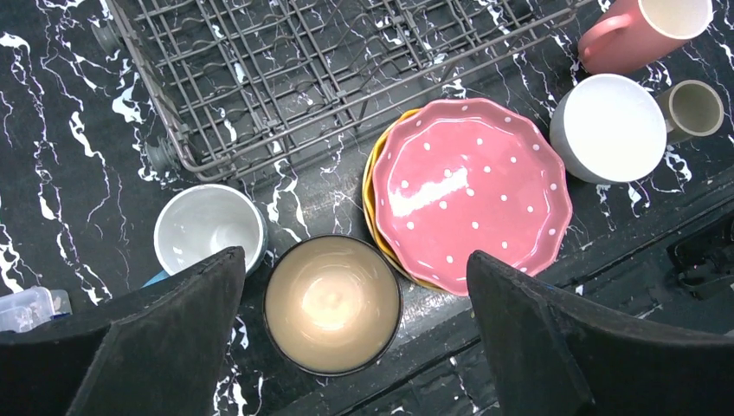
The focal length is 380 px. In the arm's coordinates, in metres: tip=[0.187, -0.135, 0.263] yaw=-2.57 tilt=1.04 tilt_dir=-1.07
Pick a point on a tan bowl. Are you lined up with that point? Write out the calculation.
Tan bowl: at (332, 294)
Going straight down, the gripper lands at: (330, 266)
Error right in the picture ≈ 0.004 m
Error up in the picture ≈ -0.027 m
Picture right, in the arm's axes = (cos(yaw), sin(yaw)) = (cos(-2.57), sin(-2.57)) = (-0.841, -0.541)
Picture up, in the arm's axes = (-sin(yaw), cos(yaw)) = (0.541, -0.841)
Move = error right × picture right + error up × picture up = 0.004 × (-0.841, -0.541) + (-0.027) × (0.541, -0.841) = (-0.018, 0.021) m
New position = tip + move = (0.187, -0.135) + (-0.018, 0.021) = (0.169, -0.114) m
Distance to move = √((-0.018)² + 0.021²) = 0.028 m
Lined up (within 0.02 m)? 0.028 ≥ 0.02, so no
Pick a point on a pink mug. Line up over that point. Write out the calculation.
Pink mug: at (643, 28)
Going straight down, the gripper lands at: (330, 266)
Error right in the picture ≈ 0.307 m
Error up in the picture ≈ 0.237 m
Picture right, in the arm's axes = (cos(yaw), sin(yaw)) = (cos(-2.57), sin(-2.57)) = (-0.841, -0.541)
Picture up, in the arm's axes = (-sin(yaw), cos(yaw)) = (0.541, -0.841)
Move = error right × picture right + error up × picture up = 0.307 × (-0.841, -0.541) + 0.237 × (0.541, -0.841) = (-0.130, -0.365) m
New position = tip + move = (0.187, -0.135) + (-0.130, -0.365) = (0.057, -0.500) m
Distance to move = √((-0.130)² + (-0.365)²) = 0.387 m
Lined up before moving (within 0.02 m)? 0.387 ≥ 0.02, so no
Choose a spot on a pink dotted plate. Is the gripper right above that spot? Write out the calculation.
Pink dotted plate: at (470, 173)
Going straight down, the gripper lands at: (330, 266)
Error right in the picture ≈ 0.138 m
Error up in the picture ≈ 0.093 m
Picture right, in the arm's axes = (cos(yaw), sin(yaw)) = (cos(-2.57), sin(-2.57)) = (-0.841, -0.541)
Picture up, in the arm's axes = (-sin(yaw), cos(yaw)) = (0.541, -0.841)
Move = error right × picture right + error up × picture up = 0.138 × (-0.841, -0.541) + 0.093 × (0.541, -0.841) = (-0.066, -0.153) m
New position = tip + move = (0.187, -0.135) + (-0.066, -0.153) = (0.121, -0.288) m
Distance to move = √((-0.066)² + (-0.153)²) = 0.167 m
Lined up (within 0.02 m)? 0.167 ≥ 0.02, so no
